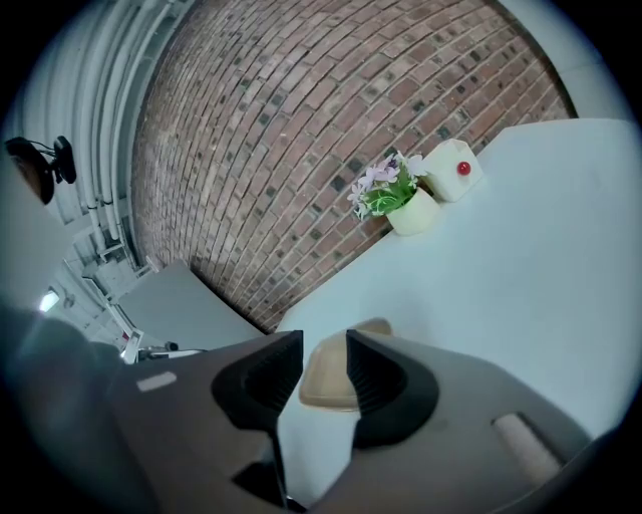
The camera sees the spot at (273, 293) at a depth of 770 mm.
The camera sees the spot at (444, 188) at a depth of 253 mm.
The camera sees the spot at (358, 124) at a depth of 346 mm.
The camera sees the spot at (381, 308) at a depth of 262 mm.
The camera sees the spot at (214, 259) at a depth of 770 mm.
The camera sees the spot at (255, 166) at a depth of 471 mm.
